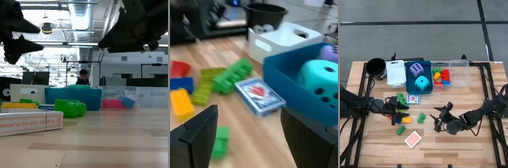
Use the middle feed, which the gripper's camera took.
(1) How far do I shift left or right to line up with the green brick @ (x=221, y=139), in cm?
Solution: 3.1 centimetres left
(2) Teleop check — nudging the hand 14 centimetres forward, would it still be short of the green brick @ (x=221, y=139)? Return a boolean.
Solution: false
